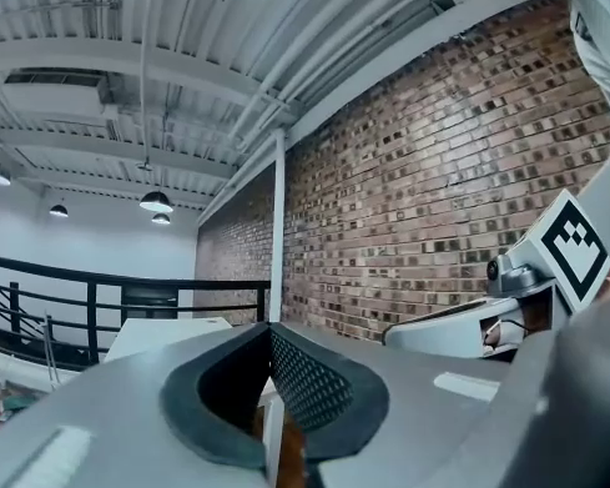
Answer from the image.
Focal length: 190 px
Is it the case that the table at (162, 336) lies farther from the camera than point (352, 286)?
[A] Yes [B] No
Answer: [B] No
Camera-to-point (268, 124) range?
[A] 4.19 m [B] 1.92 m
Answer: [B] 1.92 m
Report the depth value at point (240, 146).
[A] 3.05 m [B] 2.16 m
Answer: [B] 2.16 m
